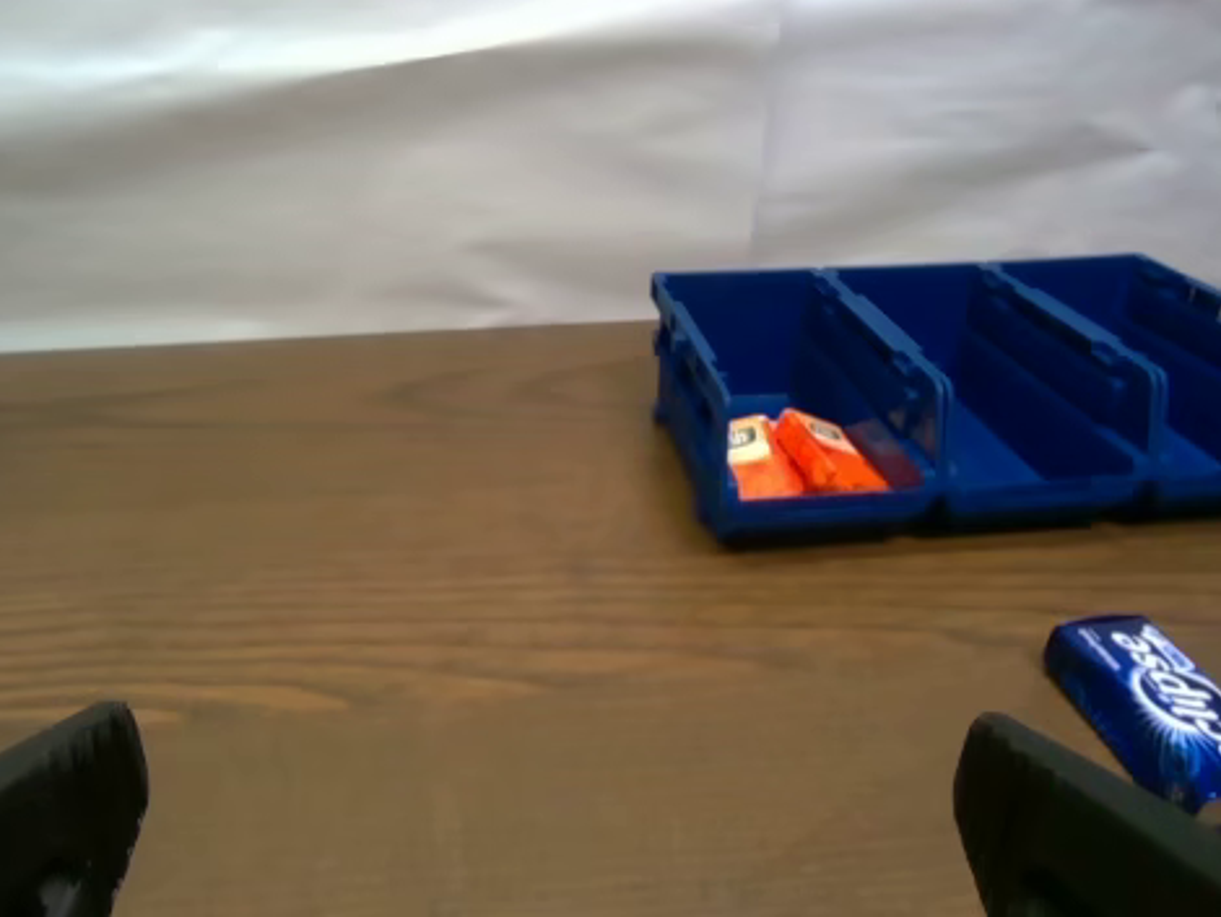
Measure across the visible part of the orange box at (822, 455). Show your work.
Actual span ~ 4.9 cm
Edge pixels: (784, 412), (853, 490)
Span in pixels = sqrt((853 - 784)**2 + (490 - 412)**2) = 104 px
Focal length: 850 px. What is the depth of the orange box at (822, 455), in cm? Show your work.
Depth = focal length * actual span / span in pixels = 850 * 4.9 / 104 = 40.0 cm
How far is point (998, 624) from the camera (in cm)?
35.1
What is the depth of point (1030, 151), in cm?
56.3
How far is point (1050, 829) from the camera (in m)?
0.074
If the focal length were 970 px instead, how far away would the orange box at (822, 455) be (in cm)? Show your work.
Depth = focal length * actual span / span in pixels = 970 * 4.9 / 104 = 45.7 cm
